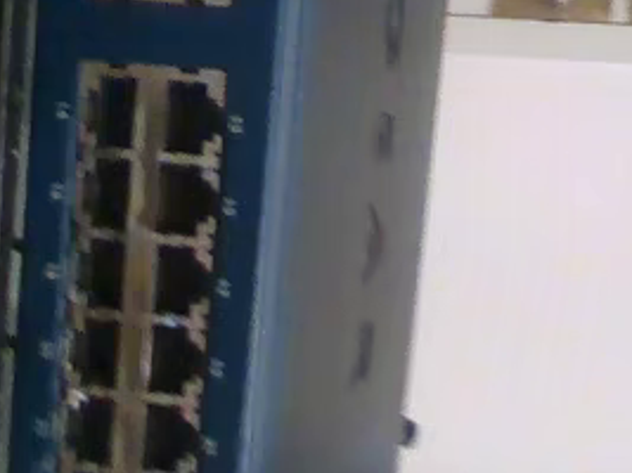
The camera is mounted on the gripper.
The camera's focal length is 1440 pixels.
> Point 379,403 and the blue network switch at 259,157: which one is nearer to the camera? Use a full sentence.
Of point 379,403 and the blue network switch at 259,157, the one in front from the camera's view is the blue network switch at 259,157.
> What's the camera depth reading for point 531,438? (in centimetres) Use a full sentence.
The z-distance from the camera to point 531,438 is 305 centimetres.
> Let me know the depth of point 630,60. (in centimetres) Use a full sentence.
The camera sees point 630,60 at a depth of 310 centimetres.
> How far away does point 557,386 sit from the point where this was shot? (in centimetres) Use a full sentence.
From where the picture was taken, point 557,386 is about 305 centimetres away.
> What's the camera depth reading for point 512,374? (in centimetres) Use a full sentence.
The estimated depth of point 512,374 from the camera is 308 centimetres.
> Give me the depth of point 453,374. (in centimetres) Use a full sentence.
Relative to the camera, point 453,374 sits at a depth of 312 centimetres.
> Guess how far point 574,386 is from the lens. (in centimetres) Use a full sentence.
Point 574,386 has a depth from the camera of 304 centimetres.
